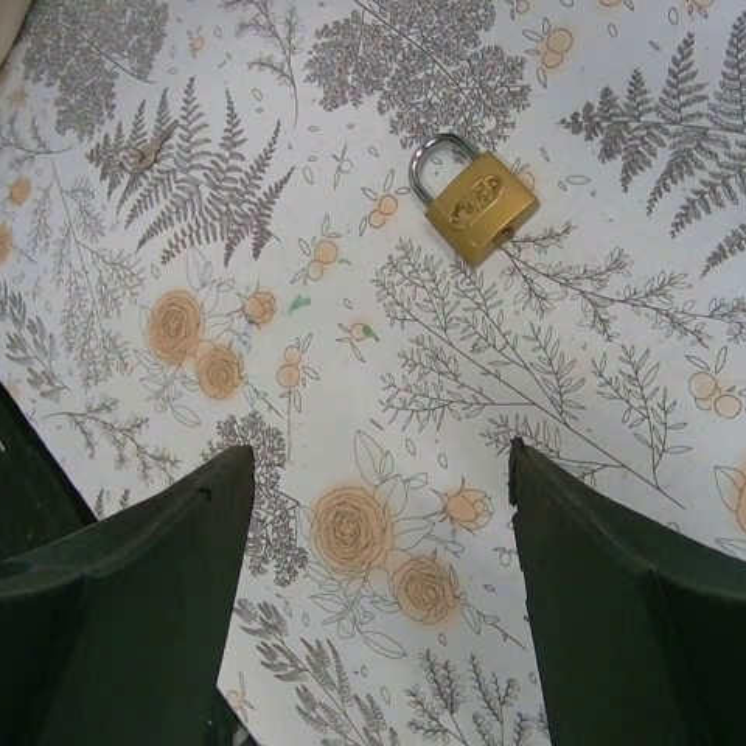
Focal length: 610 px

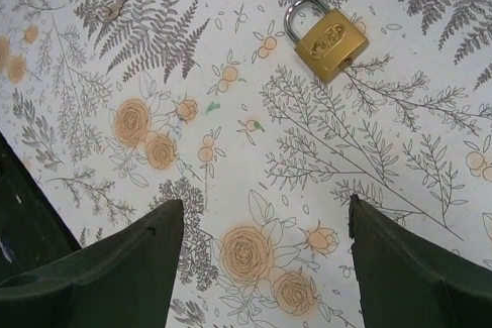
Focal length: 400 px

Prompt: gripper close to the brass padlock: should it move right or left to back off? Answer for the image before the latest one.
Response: left

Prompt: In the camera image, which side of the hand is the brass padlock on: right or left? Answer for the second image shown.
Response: right

